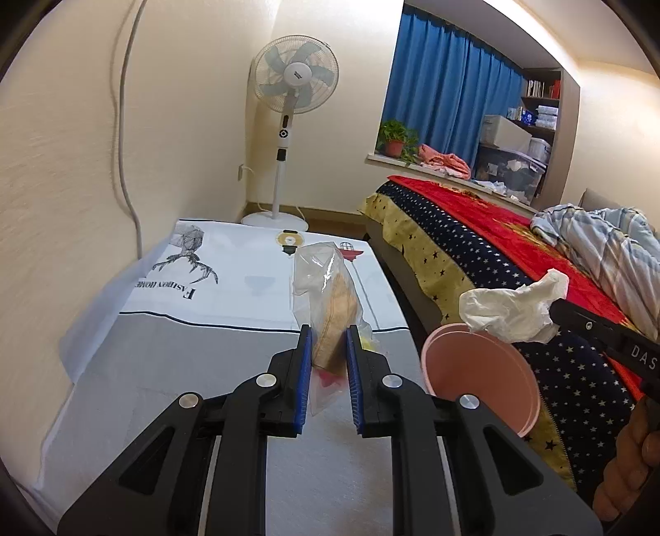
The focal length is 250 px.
Question: Depth to the point at (283, 457), please. Tell me briefly.
Answer: Maybe 7.9 inches.

Question: Depth to the point at (204, 223), please. Tell me briefly.
Answer: Maybe 22.1 inches.

Question: Depth to the point at (441, 160), please. Tell me briefly.
Answer: Maybe 66.2 inches.

